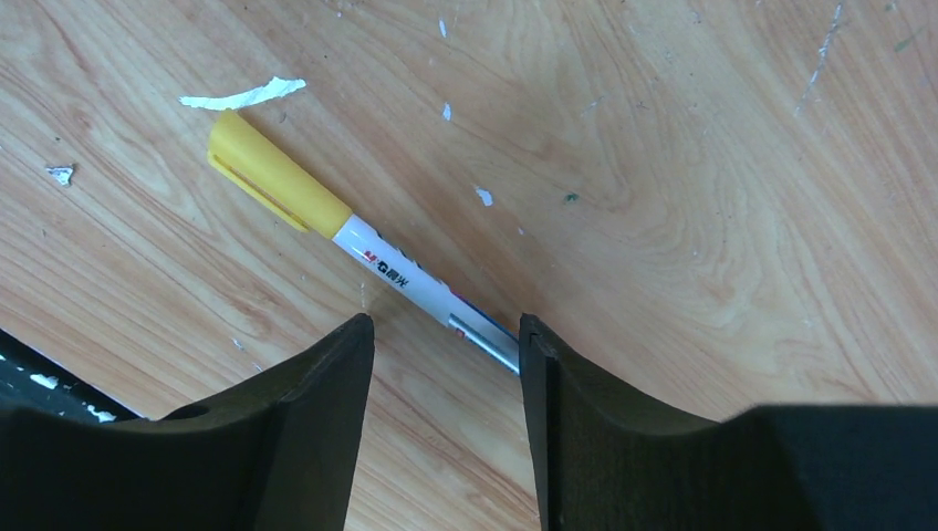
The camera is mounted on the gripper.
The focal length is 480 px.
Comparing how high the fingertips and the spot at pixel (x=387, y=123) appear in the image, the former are lower.
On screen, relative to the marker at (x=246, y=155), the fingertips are lower.
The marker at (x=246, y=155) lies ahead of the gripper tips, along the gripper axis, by 2.3 cm.
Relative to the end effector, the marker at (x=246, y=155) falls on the left.
